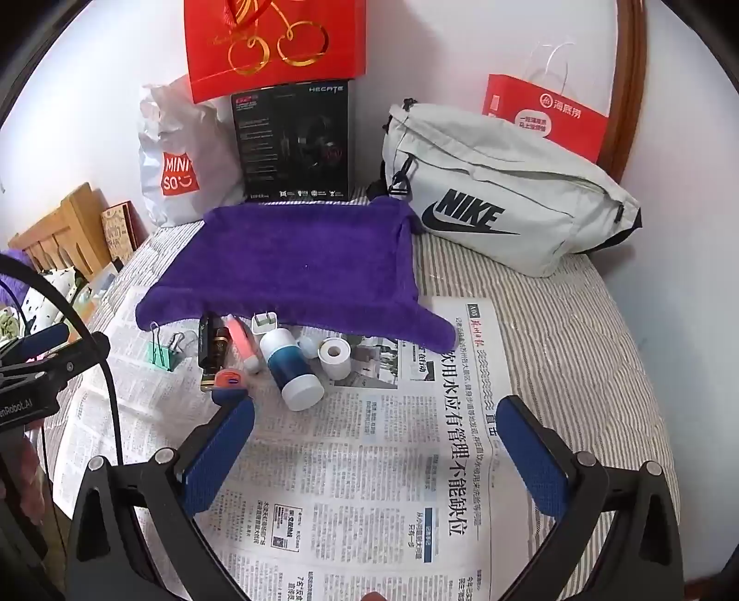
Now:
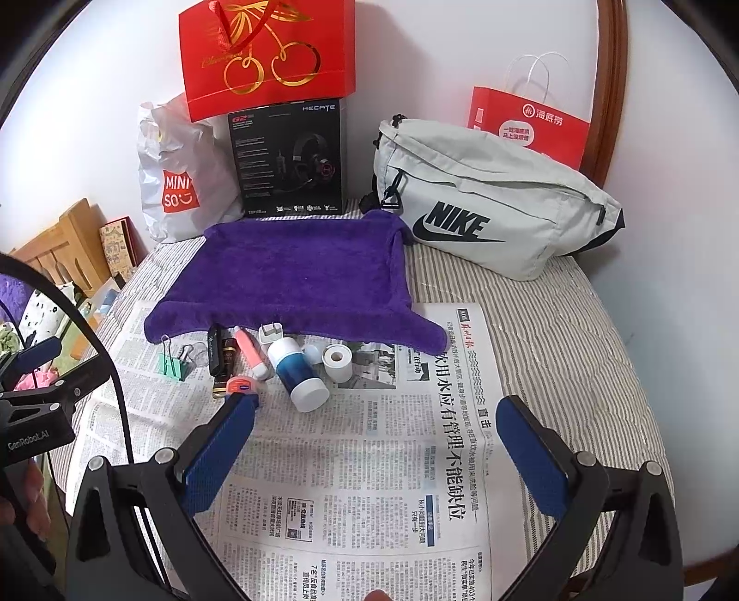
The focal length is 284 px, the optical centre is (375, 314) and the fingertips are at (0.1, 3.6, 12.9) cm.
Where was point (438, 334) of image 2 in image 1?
[445, 330]
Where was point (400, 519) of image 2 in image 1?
[395, 532]
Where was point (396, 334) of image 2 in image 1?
[401, 329]
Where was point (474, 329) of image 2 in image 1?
[485, 326]
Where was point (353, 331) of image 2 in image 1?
[353, 324]
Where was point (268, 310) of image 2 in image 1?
[263, 299]
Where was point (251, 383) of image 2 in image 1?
[240, 376]
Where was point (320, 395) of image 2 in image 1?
[314, 393]
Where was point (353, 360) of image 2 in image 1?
[353, 356]
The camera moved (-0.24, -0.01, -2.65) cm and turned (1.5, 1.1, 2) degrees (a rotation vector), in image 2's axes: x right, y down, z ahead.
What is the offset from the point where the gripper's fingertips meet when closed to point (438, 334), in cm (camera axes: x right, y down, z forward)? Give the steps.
In image 1: (445, 330)
Lens distortion: small
Corrected for the turn = (445, 330) rotated by (-1.5, -1.1, -2) degrees = (440, 335)
Shift in x = 440 - 438 = 2 px, too small to triangulate
Estimated depth ≈ 30.5 cm
Right of the camera = (x - centre x) · depth / focal length = (438 - 375) · 30.5 / 284 = 6.8 cm
Down from the camera = (y - centre y) · depth / focal length = (334 - 314) · 30.5 / 284 = 2.1 cm
From the fingertips = (right, down, depth) - fingertips = (6.8, 2.1, 30.5) - (0.1, 3.6, 12.9) = (6.7, -1.5, 17.6) cm
If I closed now, would that point be between the fingertips? no
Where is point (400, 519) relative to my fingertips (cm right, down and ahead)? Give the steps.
In image 1: (395, 532)
Lens distortion: too large to triangulate
Estimated depth ≈ 19.4 cm
Right of the camera ≈ 2.1 cm
Down from the camera ≈ 17.3 cm
From the fingertips = (right, down, depth) - fingertips = (2.1, 17.3, 19.4) - (0.1, 3.6, 12.9) = (2.0, 13.7, 6.5) cm
If I closed now, would that point be between the fingertips? no
